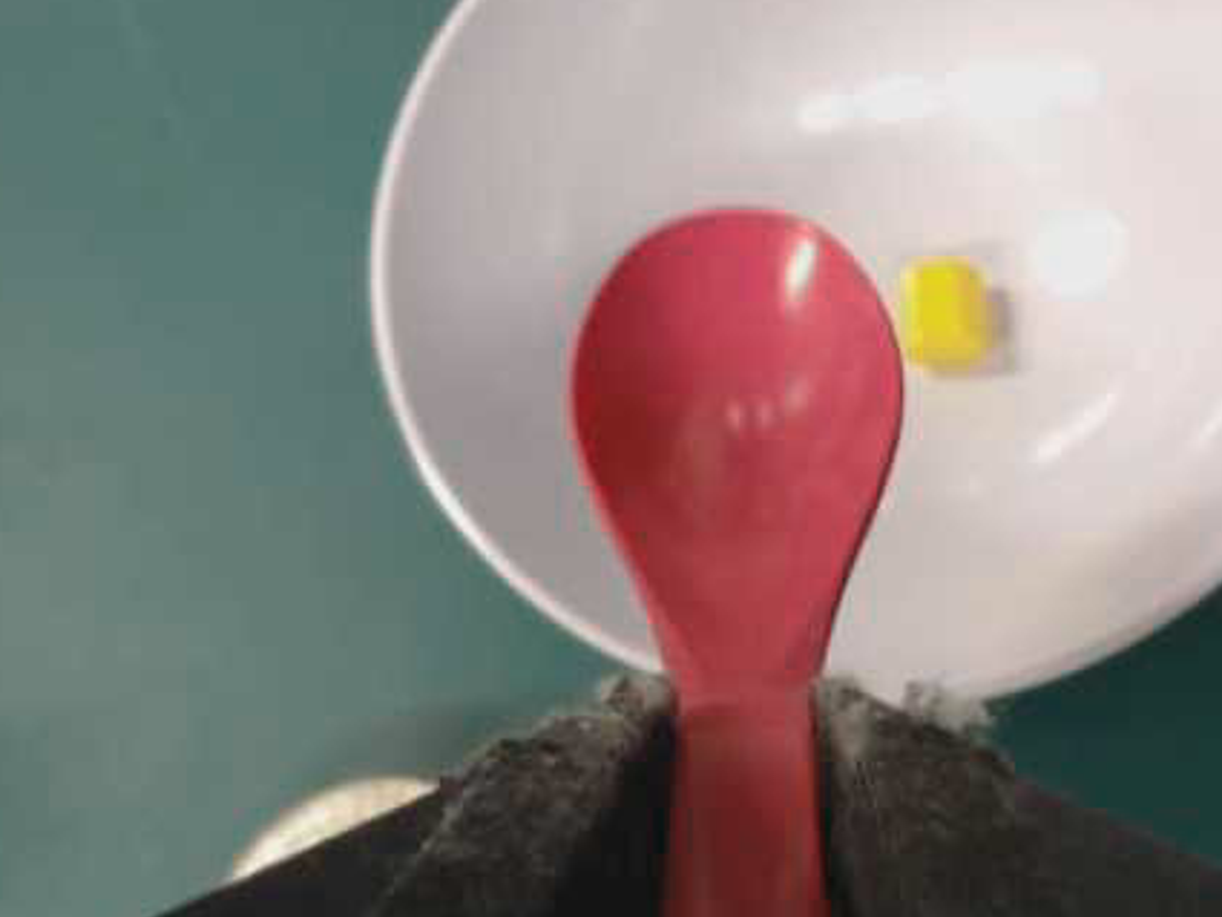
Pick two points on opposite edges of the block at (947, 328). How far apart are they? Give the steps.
Actual size ≈ 2.0 cm
Edge pixels: (947, 257), (947, 369)
Size in the image = 369 - 257 = 112 px
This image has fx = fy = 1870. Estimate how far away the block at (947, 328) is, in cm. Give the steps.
Distance from the camera = focal length * actual size / size in the image = 1870 * 2.0 / 112 = 33.4 cm
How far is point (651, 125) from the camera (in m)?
0.329
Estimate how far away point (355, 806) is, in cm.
30.8
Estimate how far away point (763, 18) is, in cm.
33.0
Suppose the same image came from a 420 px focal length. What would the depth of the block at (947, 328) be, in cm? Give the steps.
Distance from the camera = focal length * actual size / size in the image = 420 * 2.0 / 112 = 7.5 cm
